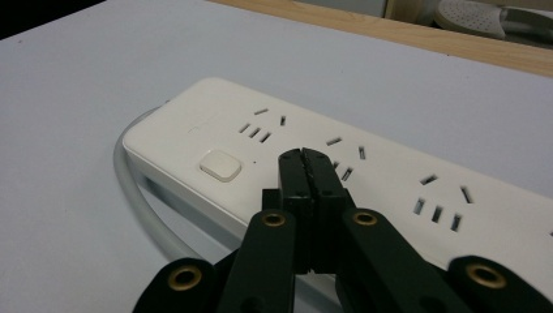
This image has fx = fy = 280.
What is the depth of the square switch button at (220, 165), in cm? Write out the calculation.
True size ≈ 1.2 cm
Edges: (213, 177), (228, 154)
Apparent size = √((228 − 213)² + (177 − 154)²) = 27 px
Distance from the camera = focal length × true size ÷ apparent size = 280 × 1.2 ÷ 27 = 12.4 cm
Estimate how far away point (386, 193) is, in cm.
10.8
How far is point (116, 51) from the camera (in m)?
0.269
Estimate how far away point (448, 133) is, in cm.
16.8
